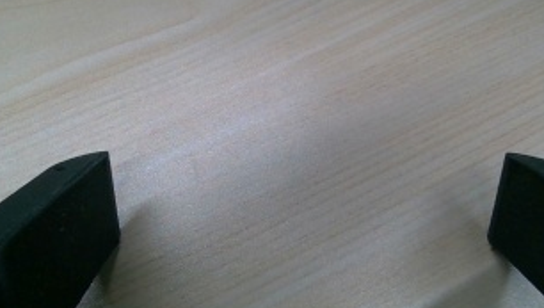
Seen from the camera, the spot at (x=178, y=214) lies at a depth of 11 cm.
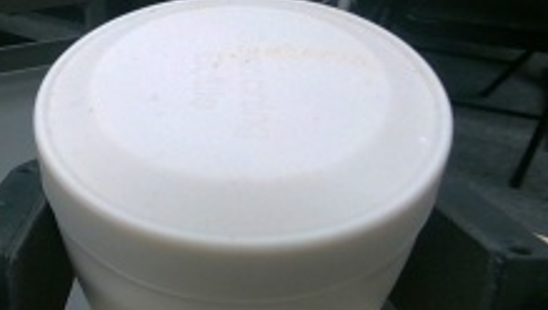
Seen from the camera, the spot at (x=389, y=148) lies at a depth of 7 cm.
